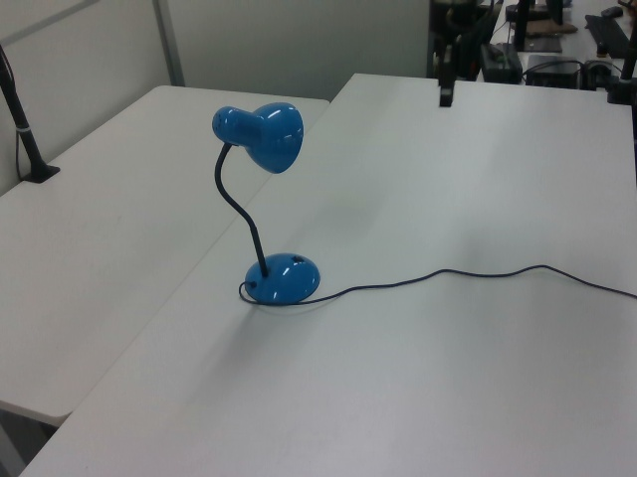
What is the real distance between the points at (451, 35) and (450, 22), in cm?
2.1
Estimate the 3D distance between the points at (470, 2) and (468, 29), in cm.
4.2
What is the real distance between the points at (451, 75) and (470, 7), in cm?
10.7
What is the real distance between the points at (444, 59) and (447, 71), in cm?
2.4
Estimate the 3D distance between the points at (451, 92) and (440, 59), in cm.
8.7
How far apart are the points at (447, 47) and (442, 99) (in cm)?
9.6
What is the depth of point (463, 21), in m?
0.973
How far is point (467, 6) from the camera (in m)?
0.963
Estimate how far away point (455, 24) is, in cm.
97.5
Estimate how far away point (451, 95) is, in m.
1.057
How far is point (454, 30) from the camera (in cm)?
98.0
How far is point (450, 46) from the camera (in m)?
0.993
